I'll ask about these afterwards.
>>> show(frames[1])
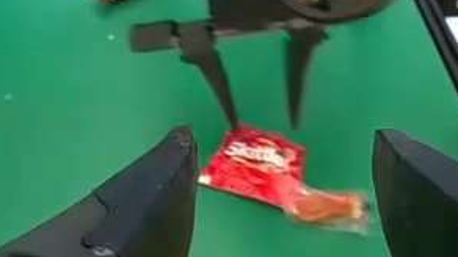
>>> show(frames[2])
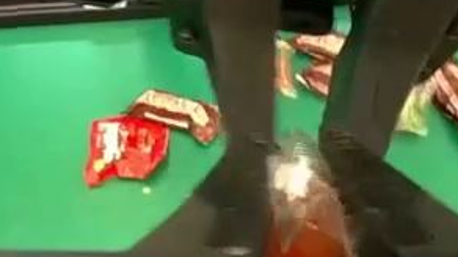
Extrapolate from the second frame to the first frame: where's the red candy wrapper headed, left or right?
right

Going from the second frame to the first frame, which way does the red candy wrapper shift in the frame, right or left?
right

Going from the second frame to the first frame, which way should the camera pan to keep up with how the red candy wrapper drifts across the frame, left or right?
right

